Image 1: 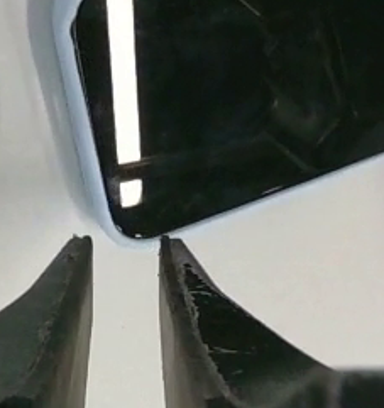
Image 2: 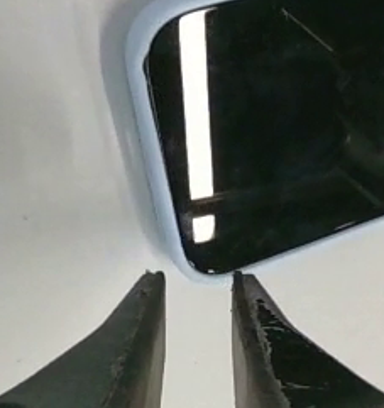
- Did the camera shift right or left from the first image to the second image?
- Left
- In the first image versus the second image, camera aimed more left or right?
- Right
